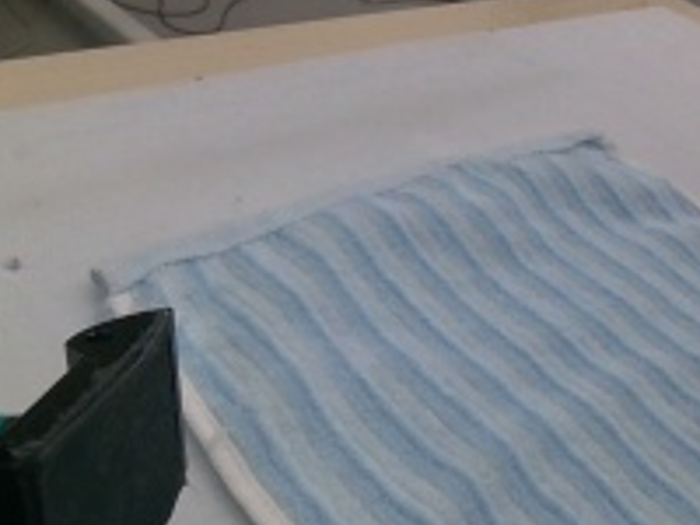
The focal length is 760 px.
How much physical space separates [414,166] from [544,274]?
0.081 m

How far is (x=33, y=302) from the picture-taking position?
239 mm

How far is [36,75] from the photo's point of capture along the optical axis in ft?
1.170

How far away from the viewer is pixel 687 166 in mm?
386

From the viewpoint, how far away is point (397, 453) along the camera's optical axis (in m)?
0.214

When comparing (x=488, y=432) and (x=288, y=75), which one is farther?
(x=288, y=75)

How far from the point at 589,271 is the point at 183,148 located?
0.563 feet

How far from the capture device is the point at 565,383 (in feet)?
0.812

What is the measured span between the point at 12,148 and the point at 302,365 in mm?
151

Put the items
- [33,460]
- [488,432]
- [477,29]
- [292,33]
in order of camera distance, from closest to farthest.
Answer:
[33,460], [488,432], [292,33], [477,29]

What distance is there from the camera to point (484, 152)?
36.0 cm

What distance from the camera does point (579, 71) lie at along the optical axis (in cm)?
45.7

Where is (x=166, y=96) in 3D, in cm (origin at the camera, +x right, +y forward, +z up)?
(-8.1, 34.9, 7.4)

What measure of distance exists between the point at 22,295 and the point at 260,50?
8.59 inches

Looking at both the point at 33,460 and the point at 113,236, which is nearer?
the point at 33,460

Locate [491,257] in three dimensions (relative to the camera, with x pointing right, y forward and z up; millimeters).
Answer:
(56, 296, 2)

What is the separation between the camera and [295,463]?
0.676 ft

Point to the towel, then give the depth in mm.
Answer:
(519,425), 230 mm
